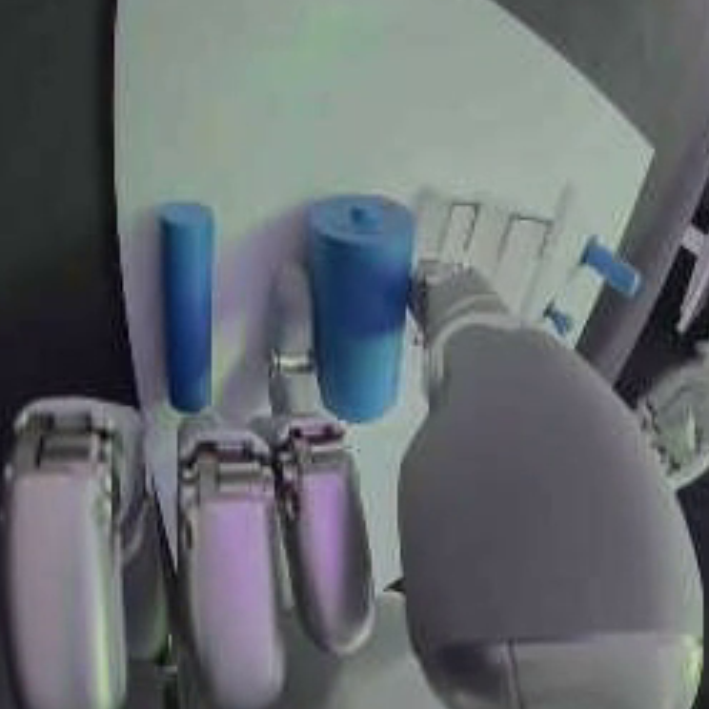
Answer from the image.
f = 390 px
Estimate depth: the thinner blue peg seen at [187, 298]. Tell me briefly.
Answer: 9.5 centimetres.
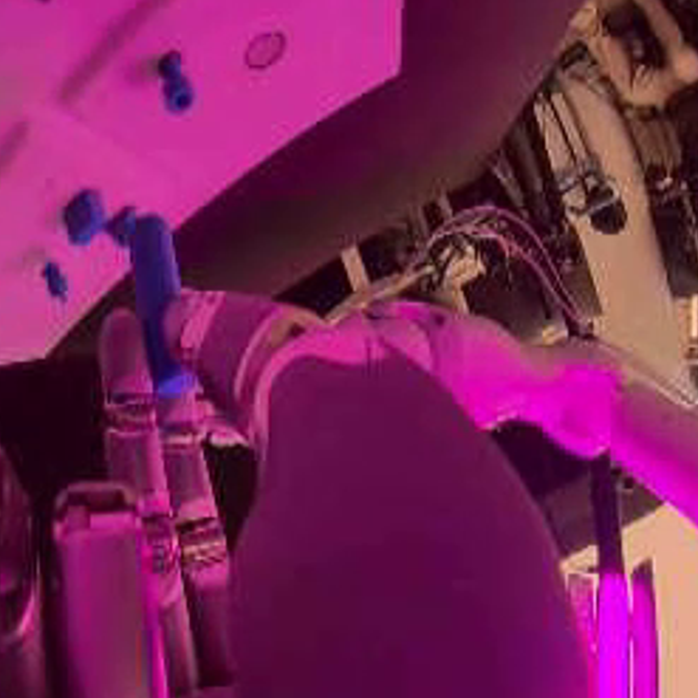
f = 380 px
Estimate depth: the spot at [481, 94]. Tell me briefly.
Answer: 38.4 centimetres.
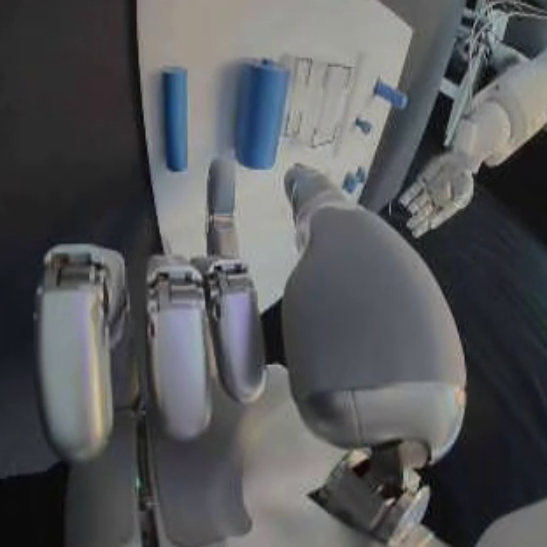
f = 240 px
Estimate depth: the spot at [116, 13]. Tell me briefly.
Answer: 7.0 centimetres.
